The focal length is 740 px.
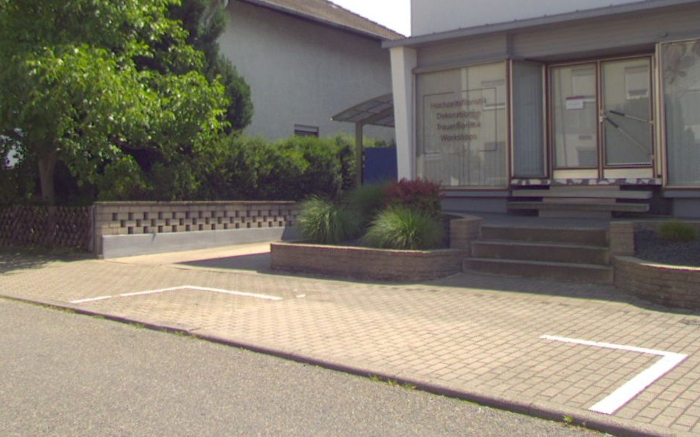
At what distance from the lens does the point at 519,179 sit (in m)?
13.1

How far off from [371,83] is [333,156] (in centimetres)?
722

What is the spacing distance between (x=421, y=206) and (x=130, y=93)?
232 inches

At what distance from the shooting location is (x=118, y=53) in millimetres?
16884

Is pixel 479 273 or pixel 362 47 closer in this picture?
pixel 479 273

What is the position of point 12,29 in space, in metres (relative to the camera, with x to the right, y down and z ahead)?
(-6.29, -3.38, 12.96)

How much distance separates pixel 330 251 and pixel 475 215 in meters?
2.52

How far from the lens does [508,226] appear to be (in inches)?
414

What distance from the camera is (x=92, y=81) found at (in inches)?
495

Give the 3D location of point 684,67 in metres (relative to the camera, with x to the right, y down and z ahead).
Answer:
(5.19, -2.31, 11.86)

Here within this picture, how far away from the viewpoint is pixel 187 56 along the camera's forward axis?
54.7 feet

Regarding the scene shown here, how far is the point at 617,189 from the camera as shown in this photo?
12403mm

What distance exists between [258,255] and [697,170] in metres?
7.48

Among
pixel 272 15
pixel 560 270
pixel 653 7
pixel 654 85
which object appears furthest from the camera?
pixel 272 15

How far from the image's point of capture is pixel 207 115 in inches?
609

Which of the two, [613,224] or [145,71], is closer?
[613,224]

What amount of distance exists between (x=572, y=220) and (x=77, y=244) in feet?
28.7

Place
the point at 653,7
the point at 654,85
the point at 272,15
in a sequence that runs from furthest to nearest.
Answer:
the point at 272,15 > the point at 654,85 > the point at 653,7

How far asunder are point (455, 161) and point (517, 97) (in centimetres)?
161

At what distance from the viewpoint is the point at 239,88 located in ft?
59.2

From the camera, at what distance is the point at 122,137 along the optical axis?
15.3 metres

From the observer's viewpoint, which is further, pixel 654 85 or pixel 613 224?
pixel 654 85

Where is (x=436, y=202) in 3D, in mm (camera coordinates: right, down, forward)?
(1282, -242, 11302)
